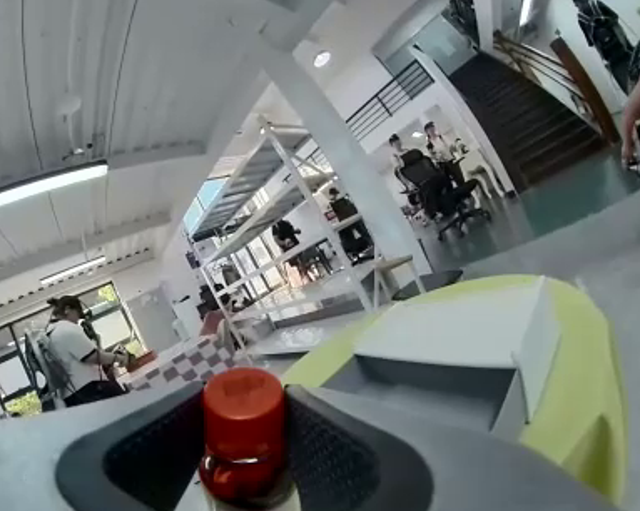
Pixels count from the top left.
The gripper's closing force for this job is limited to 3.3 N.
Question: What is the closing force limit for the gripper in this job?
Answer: The closing force limit is 3.3 N.

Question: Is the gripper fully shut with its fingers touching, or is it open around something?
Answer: Open around something

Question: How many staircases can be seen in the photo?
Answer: One

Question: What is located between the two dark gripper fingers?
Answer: A red-capped object

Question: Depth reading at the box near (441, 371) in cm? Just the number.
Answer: 26

